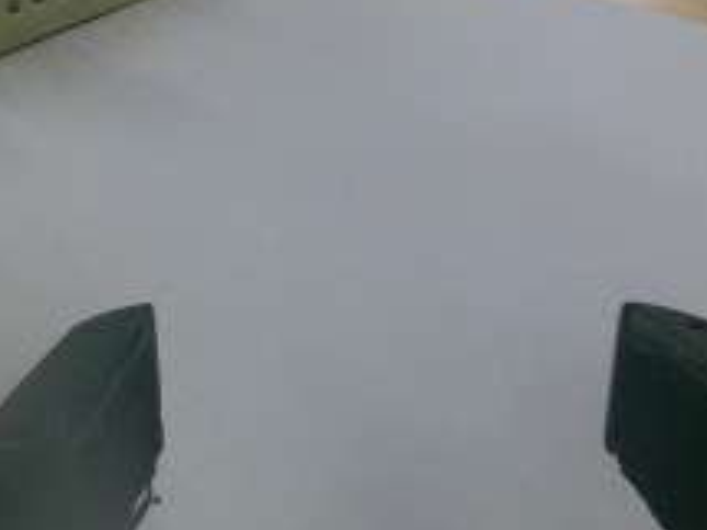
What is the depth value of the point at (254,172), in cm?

29.6 centimeters.

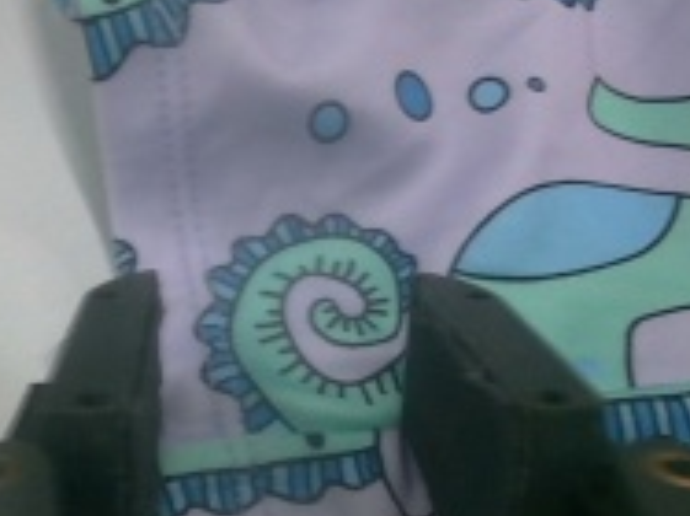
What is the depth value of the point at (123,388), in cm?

7.2 centimeters.

